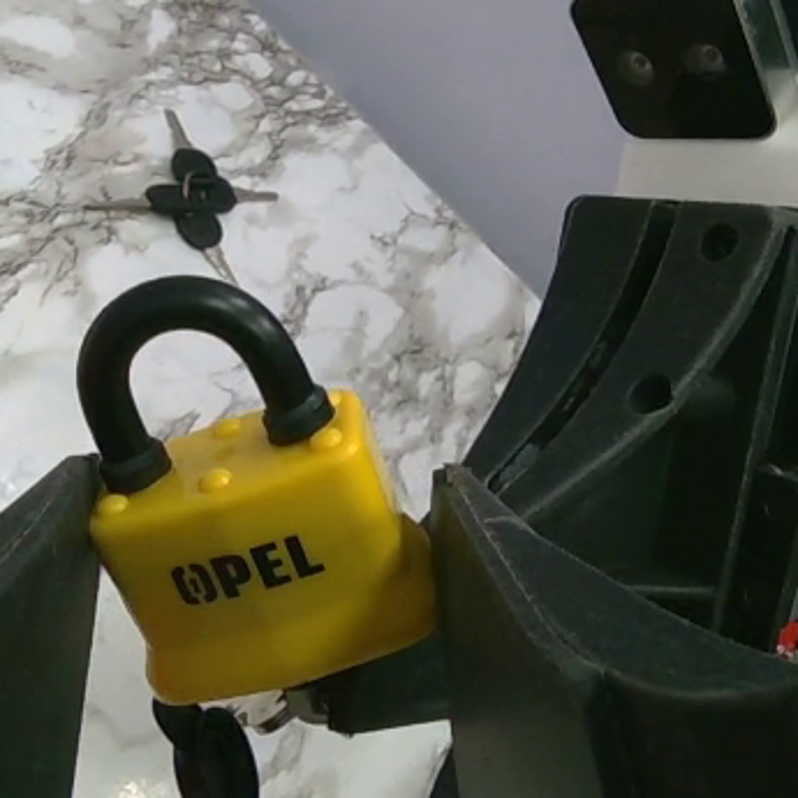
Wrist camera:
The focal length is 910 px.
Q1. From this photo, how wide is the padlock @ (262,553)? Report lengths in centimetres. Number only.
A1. 4.3

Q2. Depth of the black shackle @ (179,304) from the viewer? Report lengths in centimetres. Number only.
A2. 12.6

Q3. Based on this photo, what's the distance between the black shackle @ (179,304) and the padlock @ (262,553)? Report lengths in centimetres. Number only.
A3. 3.8

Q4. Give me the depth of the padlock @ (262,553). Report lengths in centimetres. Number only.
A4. 13.0

